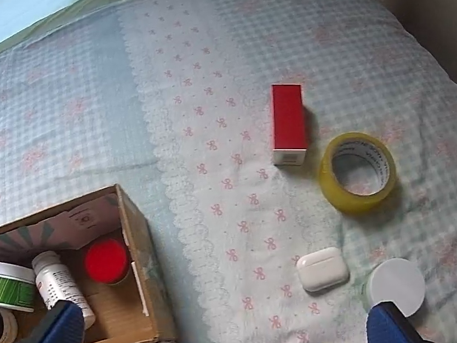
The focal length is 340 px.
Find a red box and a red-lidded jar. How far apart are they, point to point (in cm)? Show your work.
Red box: pixel (288, 122), depth ≈ 40.9 cm
Red-lidded jar: pixel (107, 262), depth ≈ 36.8 cm
Gap in the image plane ≈ 27.5 cm
Depth gap = 40.9 - 36.8 = 4.1 cm
Total distance = √(gap in the image plane² + depth gap²) = √(27.5² + 4.1²) = 27.8 cm
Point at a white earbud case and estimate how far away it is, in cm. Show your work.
Position in the image: (323, 270)
Opposite edges: (314, 251), (329, 288)
Size in pixels = √((329 - 314)² + (288 - 251)²) = 40 px
Physical size ≈ 4.6 cm
Distance from the camera = focal length · physical size / size in pixels = 340 · 4.6 / 40 = 39.1 cm
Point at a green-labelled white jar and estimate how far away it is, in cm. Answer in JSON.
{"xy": [9, 286], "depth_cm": 34.6}
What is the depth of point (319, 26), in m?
0.51
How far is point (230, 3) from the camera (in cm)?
54.9
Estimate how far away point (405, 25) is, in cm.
67.5
